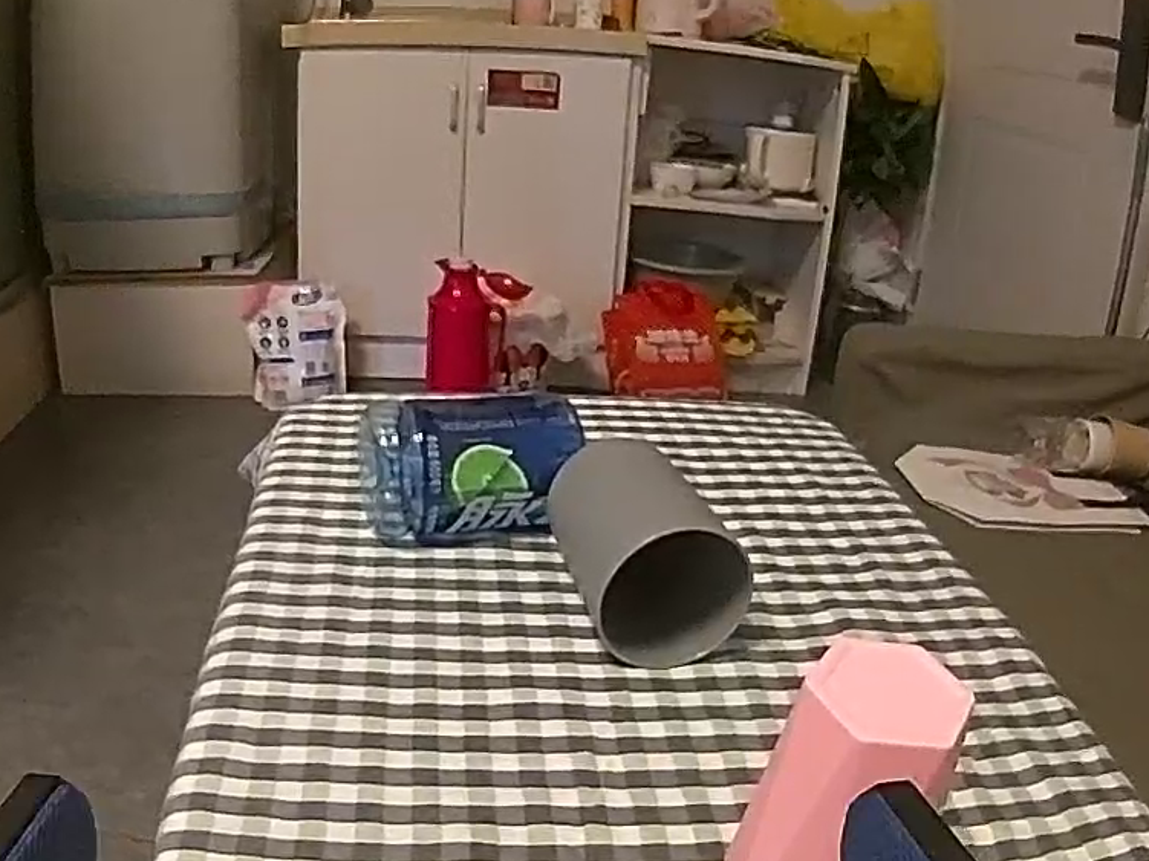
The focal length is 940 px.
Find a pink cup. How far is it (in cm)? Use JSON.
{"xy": [878, 714], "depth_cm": 23.7}
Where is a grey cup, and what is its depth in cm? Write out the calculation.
Pixel: (666, 583)
Edge pixels: (567, 462), (714, 649)
Size in the image = √((714 - 567)² + (649 - 462)²) = 238 px
Actual size ≈ 11.0 cm
Depth = focal length · actual size / size in the image = 940 · 11.0 / 238 = 43.4 cm
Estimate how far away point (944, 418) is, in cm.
112.5
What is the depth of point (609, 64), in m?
1.78
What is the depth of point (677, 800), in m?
0.34
